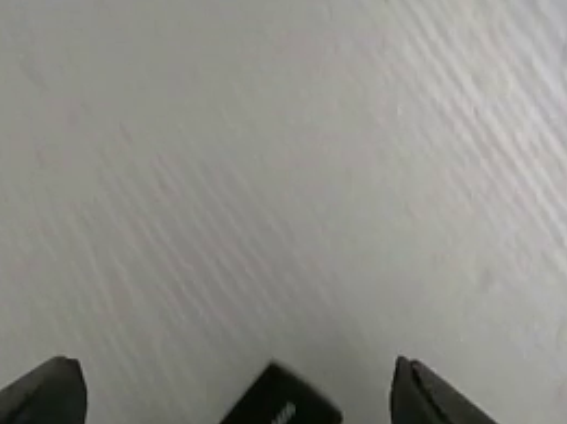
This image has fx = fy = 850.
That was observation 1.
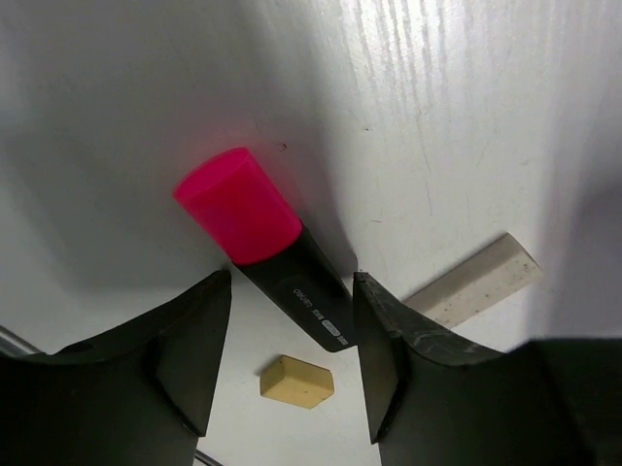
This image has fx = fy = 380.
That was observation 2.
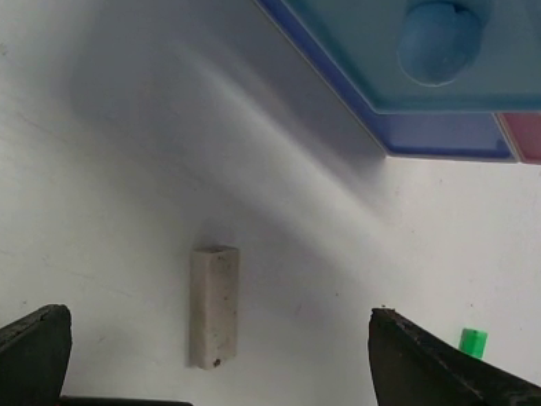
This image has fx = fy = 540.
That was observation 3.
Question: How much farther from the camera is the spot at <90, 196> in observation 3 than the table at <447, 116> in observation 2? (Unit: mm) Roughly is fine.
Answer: 82

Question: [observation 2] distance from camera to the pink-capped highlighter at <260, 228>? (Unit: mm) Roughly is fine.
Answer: 116

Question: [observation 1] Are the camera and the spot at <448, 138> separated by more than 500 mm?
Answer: no

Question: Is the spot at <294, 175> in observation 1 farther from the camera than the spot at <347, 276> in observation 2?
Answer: yes

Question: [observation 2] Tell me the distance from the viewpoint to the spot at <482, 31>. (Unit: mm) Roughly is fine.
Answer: 99

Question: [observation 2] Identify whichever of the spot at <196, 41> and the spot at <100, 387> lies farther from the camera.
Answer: spot at <196, 41>

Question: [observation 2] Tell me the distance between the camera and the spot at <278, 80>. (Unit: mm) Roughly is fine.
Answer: 102

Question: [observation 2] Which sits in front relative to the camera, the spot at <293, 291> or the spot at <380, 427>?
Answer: spot at <380, 427>

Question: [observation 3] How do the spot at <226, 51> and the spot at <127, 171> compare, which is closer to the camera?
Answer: spot at <127, 171>

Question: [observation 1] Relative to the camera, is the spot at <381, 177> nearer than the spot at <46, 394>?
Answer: no

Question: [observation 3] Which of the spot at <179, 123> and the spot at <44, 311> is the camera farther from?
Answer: spot at <179, 123>

